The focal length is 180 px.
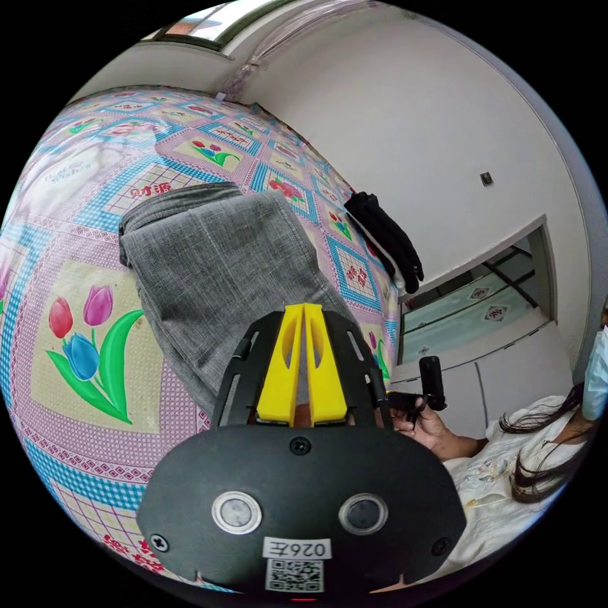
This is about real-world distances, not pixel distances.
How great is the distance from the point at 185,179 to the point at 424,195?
4.359 ft

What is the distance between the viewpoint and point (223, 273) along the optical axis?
0.563 feet

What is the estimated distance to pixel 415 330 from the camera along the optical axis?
112.63 inches

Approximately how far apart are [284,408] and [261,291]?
158mm

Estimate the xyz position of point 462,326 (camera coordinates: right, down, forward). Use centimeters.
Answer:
(214.0, 23.8, 192.8)

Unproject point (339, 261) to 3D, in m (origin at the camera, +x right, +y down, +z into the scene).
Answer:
(0.091, -0.137, 0.501)

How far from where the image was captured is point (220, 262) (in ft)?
0.55

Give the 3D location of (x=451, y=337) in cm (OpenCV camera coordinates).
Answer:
(196.2, 38.2, 196.6)

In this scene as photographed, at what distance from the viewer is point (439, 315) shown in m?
2.56

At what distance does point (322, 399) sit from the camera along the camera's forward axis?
0.220 feet

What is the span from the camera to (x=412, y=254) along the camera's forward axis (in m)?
0.77

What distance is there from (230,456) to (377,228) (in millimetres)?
866

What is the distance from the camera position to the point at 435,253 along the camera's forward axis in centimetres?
109.3

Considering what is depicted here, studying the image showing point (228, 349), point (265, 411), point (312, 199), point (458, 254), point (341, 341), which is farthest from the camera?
point (458, 254)

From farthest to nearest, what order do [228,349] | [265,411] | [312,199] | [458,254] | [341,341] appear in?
1. [458,254]
2. [312,199]
3. [228,349]
4. [341,341]
5. [265,411]

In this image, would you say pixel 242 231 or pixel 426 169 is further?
pixel 426 169

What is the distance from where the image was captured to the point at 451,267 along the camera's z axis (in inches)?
42.42

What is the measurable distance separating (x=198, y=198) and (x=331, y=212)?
0.58 meters

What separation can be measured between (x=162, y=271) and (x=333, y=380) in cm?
16.3

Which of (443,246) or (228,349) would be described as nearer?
(228,349)

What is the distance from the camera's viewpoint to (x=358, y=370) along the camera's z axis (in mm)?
78

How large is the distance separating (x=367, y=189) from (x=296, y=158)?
1.923 ft

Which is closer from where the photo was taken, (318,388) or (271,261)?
(318,388)
